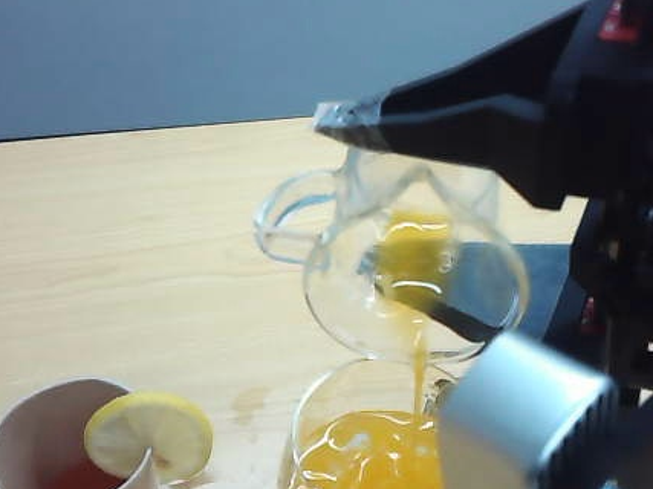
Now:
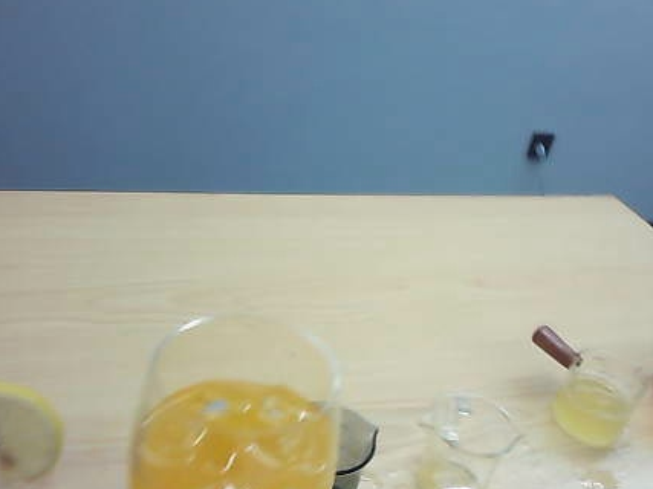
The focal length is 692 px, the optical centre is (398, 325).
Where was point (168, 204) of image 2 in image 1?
[293, 133]
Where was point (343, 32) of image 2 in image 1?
out of view
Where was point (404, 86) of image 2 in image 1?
out of view
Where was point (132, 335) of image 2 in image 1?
[268, 289]
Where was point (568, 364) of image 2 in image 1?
out of view
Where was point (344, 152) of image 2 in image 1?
[470, 25]
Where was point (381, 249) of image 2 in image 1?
hidden
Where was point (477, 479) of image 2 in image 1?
hidden
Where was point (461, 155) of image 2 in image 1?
hidden
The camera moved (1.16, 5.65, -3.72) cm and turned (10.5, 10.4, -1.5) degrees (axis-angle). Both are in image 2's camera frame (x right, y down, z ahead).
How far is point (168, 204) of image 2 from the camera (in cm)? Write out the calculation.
Same point in image 1: (293, 133)
Lens distortion: small
Corrected for the turn = (293, 133) rotated by (-10.5, -10.4, 1.5) degrees = (169, 255)
Shift in y = 255 − 204 = 51 px
Pixels from centre = 255 − 325 = -70 px
Depth = (focal length × move down − pixels from centre × move ahead) ÷ shift = (692 × 5.65 − (-70) × (-3.72)) ÷ 51 = (3909.8 − 260.4) ÷ 51 = 3649.4 ÷ 51 = 71.6 cm
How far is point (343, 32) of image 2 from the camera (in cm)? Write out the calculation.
Same point in image 1: out of view, so can't triangulate
Depth ≈ 179.4 cm
